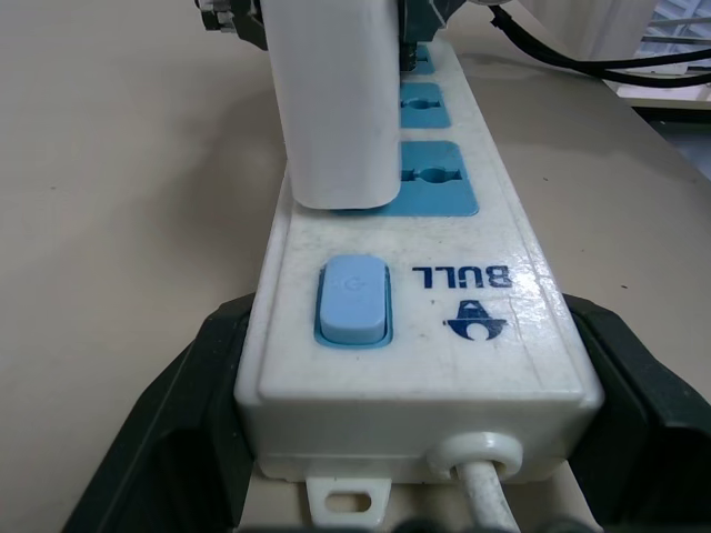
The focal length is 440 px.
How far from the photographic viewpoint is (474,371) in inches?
2.68

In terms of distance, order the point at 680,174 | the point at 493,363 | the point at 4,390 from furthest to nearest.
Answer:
the point at 680,174
the point at 4,390
the point at 493,363

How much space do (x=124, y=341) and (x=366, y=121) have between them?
7.9cm

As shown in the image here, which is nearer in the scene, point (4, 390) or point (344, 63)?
point (344, 63)

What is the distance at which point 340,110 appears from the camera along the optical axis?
7.6 centimetres

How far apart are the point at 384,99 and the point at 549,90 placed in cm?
21.0

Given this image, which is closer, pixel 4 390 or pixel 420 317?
pixel 420 317

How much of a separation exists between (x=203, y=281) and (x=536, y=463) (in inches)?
3.67

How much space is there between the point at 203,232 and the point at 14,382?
6.2 centimetres

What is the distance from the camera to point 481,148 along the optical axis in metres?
0.11

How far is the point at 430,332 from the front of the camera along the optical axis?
0.07 meters

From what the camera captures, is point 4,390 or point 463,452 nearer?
point 463,452

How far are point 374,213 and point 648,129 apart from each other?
19.6 cm

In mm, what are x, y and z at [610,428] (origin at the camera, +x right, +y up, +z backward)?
(38, -24, -64)

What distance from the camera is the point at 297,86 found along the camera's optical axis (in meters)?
0.07

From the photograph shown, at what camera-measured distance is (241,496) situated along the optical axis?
7.0 centimetres

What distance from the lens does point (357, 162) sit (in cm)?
8.3

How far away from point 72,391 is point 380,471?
0.234 ft

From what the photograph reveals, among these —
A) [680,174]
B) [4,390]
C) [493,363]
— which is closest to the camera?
[493,363]

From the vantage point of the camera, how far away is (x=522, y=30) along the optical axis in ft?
0.86

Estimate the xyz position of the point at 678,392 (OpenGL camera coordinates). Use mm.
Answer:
(45, -18, -61)

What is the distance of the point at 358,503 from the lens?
82mm

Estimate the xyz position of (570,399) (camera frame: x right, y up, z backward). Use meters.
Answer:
(0.032, -0.020, -0.065)
